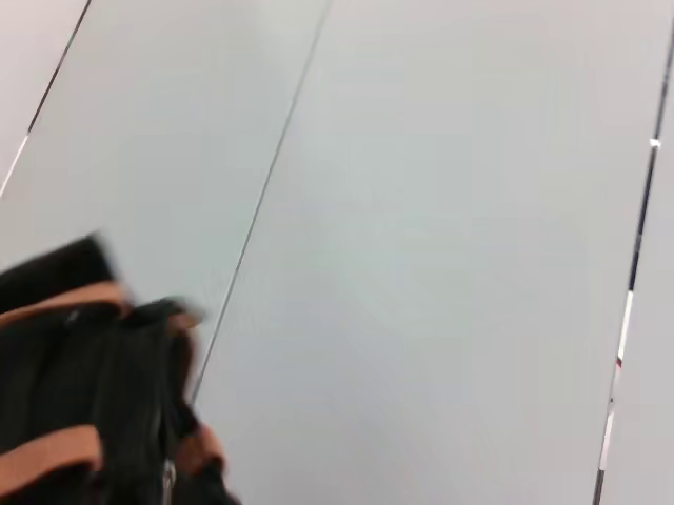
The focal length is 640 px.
Of the point at (361, 33) and the point at (610, 92), the one farther from the camera is the point at (361, 33).
Of the point at (277, 354) and the point at (202, 128), the camera is farther from the point at (202, 128).
A straight line from the point at (56, 198) to the point at (610, 92) would be 25 in long.
